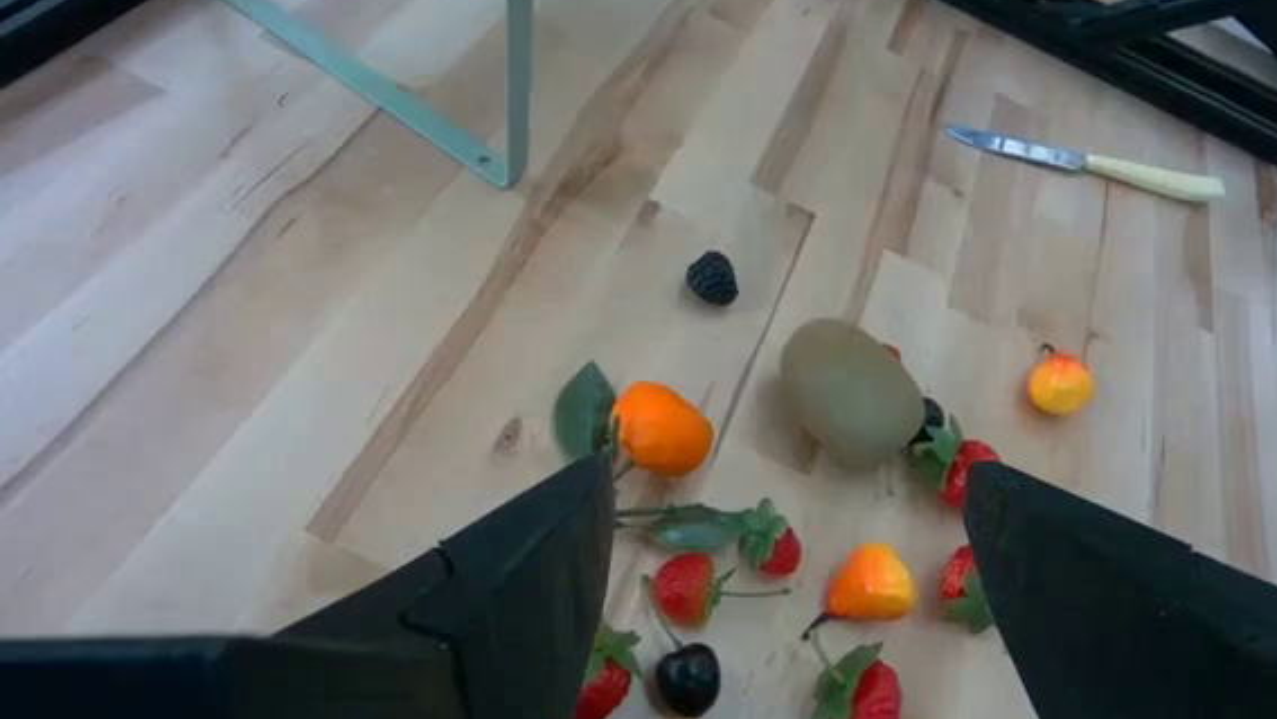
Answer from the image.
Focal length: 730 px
Looking at the round orange @ (667, 433), how wide is it (centimeters)? Roughly is fine. Tell me briefly.
4 cm
Estimate how far from the lens the round orange @ (667, 433) is. I need it in centimeters. Roughly is fine. Answer in a sentence.
It's 29 cm away.
